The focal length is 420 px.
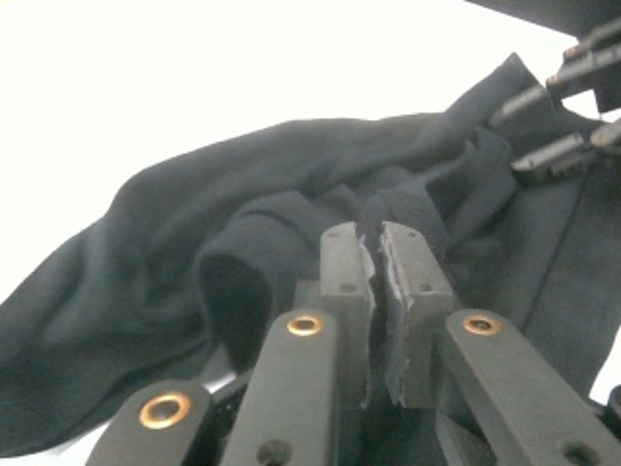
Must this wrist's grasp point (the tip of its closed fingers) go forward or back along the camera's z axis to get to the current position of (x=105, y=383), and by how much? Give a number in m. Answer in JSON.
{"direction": "forward", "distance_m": 0.048}

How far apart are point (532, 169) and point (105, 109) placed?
12.04 inches

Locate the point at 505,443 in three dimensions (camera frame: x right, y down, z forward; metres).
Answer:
(0.023, 0.025, 0.049)

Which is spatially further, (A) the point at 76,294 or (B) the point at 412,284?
(A) the point at 76,294

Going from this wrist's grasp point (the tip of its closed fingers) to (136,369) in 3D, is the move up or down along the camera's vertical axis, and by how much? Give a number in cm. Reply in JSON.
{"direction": "down", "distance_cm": 4.6}

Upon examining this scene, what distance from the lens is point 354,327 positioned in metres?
0.080

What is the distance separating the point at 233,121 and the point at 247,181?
0.437 ft

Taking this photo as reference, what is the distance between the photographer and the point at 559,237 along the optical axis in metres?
0.240

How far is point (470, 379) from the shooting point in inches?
2.33

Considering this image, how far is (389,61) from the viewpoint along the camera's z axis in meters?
0.397

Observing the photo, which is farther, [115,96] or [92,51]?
[92,51]

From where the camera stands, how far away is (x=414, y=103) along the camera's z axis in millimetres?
349

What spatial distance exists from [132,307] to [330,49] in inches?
12.99

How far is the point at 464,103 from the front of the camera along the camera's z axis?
0.267 m

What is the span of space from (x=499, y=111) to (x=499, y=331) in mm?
240

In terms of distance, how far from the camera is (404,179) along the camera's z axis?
0.231 m

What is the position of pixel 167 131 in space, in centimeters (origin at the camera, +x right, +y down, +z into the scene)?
(-10.3, -7.4, 31.0)

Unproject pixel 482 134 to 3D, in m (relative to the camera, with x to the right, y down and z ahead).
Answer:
(0.109, -0.062, 0.261)

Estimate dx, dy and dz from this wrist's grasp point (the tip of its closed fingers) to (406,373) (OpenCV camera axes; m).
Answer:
(0.004, 0.019, -0.033)

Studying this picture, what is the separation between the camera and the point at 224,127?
0.315 meters

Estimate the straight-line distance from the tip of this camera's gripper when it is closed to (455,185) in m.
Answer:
0.150

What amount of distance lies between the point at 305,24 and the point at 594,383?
410 mm

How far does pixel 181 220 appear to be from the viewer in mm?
187

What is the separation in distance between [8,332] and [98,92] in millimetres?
251

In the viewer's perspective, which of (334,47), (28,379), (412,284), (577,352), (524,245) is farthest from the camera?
(334,47)

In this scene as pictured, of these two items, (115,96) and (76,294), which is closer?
(76,294)

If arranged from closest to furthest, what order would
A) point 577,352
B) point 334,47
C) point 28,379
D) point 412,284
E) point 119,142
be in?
point 412,284
point 28,379
point 577,352
point 119,142
point 334,47
